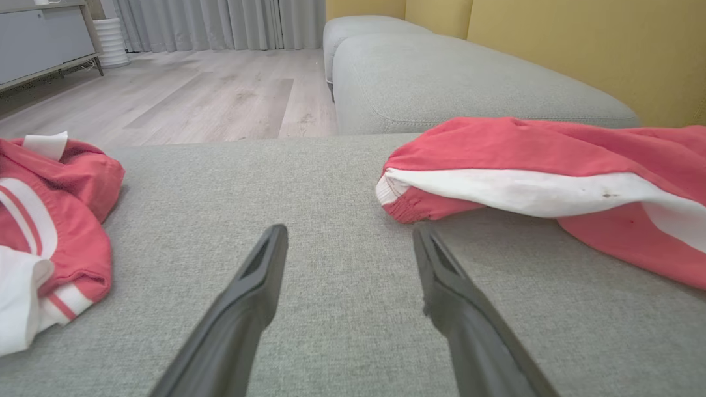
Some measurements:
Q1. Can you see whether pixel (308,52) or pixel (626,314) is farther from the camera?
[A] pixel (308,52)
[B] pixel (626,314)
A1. [A]

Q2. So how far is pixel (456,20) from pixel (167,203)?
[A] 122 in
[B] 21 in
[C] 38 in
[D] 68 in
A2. [D]

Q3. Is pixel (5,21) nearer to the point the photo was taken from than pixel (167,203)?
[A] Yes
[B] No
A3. [B]

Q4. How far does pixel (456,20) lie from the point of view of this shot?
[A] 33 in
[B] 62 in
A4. [B]

